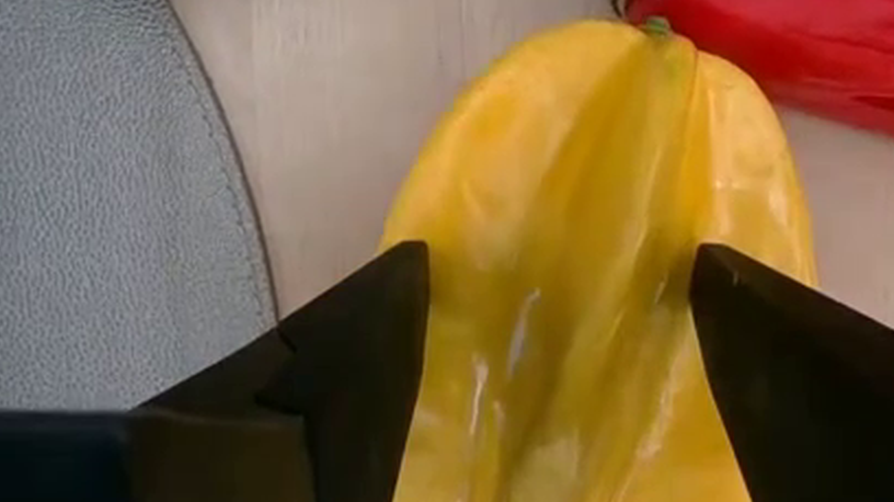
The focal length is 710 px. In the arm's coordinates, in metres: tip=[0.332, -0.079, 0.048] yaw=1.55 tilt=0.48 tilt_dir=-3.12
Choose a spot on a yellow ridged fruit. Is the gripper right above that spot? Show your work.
Yellow ridged fruit: pixel (588, 200)
Spot straight below the gripper: (561, 286)
Gap right in the picture ≈ 0.004 m
Gap up in the picture ≈ 0.013 m
Picture right, in the arm's axes = (cos(yaw), sin(yaw)) = (cos(1.55), sin(1.55)) = (0.021, 1.000)
Picture up, in the arm's axes = (-sin(yaw), cos(yaw)) = (-1.000, 0.021)
Move = gap right * picture right + gap up * picture up = 0.004 * (0.021, 1.000) + 0.013 * (-1.000, 0.021) = (-0.013, 0.004) m
New position = tip + move = (0.332, -0.079) + (-0.013, 0.004) = (0.319, -0.075) m
Length of the move = sqrt((-0.013)^2 + 0.004^2) = 0.014 m
Lined up (within 0.02 m)? 0.014 < 0.02, so yes
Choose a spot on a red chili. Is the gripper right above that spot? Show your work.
Red chili: pixel (884, 23)
Spot straight below the gripper: (561, 286)
Gap right in the picture ≈ 0.059 m
Gap up in the picture ≈ 0.046 m
Picture right, in the arm's axes = (cos(yaw), sin(yaw)) = (cos(1.55), sin(1.55)) = (0.021, 1.000)
Picture up, in the arm's axes = (-sin(yaw), cos(yaw)) = (-1.000, 0.021)
Move = gap right * picture right + gap up * picture up = 0.059 * (0.021, 1.000) + 0.046 * (-1.000, 0.021) = (-0.045, 0.060) m
New position = tip + move = (0.332, -0.079) + (-0.045, 0.060) = (0.287, -0.019) m
Length of the move = sqrt((-0.045)^2 + 0.060^2) = 0.075 m
Lined up (within 0.02 m)? 0.075 >= 0.02, so no
